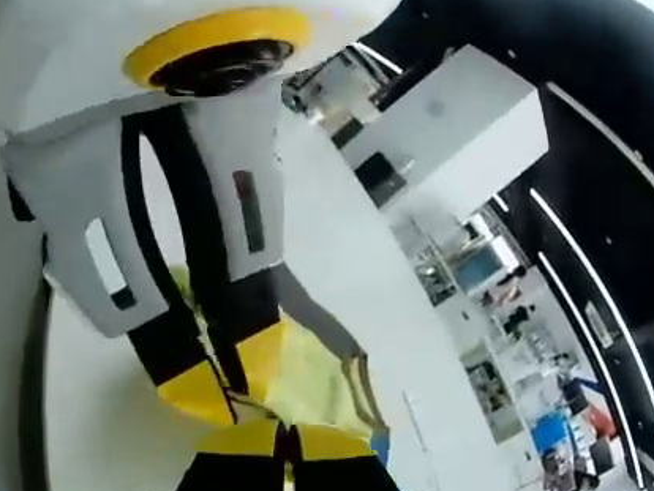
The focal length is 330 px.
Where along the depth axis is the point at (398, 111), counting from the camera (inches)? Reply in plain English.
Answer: Relative to the camera, the point at (398, 111) sits at a depth of 130.8 inches.
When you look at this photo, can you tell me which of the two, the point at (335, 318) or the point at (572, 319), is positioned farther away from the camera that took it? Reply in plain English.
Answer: Depth comparison of the point at (335, 318) and the point at (572, 319): the farther is the point at (572, 319).
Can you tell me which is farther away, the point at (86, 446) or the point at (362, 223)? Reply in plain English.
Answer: Of the point at (86, 446) and the point at (362, 223), the more distant from the viewpoint is the point at (362, 223).
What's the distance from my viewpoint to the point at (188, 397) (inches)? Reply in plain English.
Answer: The point at (188, 397) is at a depth of 4.0 inches.
